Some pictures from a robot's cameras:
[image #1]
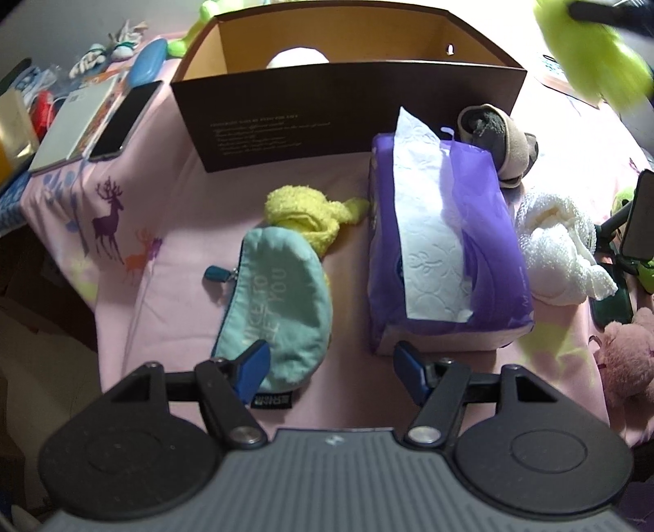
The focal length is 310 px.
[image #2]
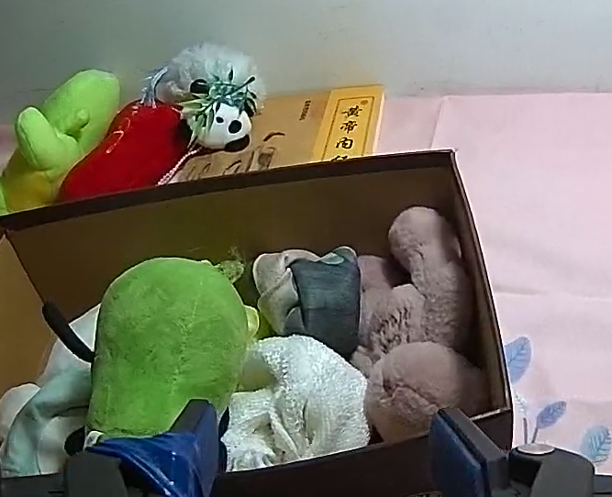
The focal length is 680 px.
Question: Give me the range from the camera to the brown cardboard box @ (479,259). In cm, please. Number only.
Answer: 34.5

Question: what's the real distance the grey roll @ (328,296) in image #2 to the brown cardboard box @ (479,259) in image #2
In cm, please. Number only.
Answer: 10.7

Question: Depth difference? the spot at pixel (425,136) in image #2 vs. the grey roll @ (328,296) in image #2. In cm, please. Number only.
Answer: 22.3

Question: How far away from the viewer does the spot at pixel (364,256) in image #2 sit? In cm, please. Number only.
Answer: 47.0

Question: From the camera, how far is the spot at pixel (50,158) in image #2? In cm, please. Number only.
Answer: 63.3

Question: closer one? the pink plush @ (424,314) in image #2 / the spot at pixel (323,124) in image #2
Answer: pink plush @ (424,314) in image #2

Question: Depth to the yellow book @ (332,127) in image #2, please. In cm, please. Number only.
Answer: 66.2

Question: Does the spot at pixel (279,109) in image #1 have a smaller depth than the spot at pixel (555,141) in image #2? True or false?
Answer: true

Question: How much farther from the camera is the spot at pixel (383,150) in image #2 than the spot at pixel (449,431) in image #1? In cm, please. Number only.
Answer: 57.3

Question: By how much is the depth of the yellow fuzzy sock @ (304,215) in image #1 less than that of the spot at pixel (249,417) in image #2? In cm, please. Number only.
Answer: 15.9

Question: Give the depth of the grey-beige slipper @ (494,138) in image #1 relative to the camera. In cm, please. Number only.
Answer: 21.4

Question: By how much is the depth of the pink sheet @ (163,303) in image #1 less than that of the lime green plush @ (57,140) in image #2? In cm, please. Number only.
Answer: 41.4

